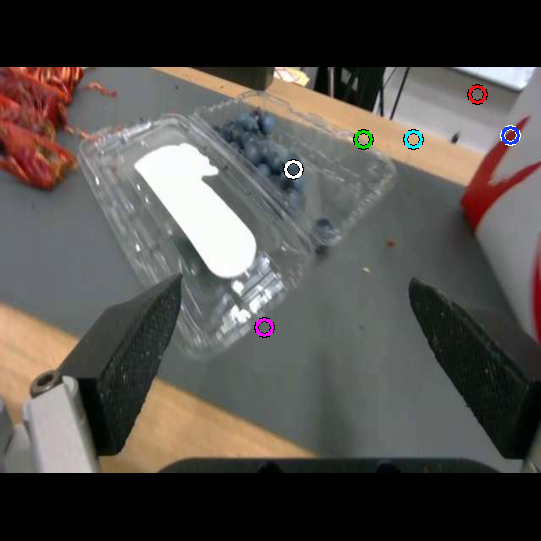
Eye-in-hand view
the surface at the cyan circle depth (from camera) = 548 mm
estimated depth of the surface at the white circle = 259 mm
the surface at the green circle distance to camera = 463 mm
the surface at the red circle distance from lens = 2280 mm
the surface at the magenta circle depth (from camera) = 169 mm
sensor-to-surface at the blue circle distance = 284 mm
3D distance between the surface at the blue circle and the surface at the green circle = 212 mm
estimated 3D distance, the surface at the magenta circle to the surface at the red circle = 2972 mm
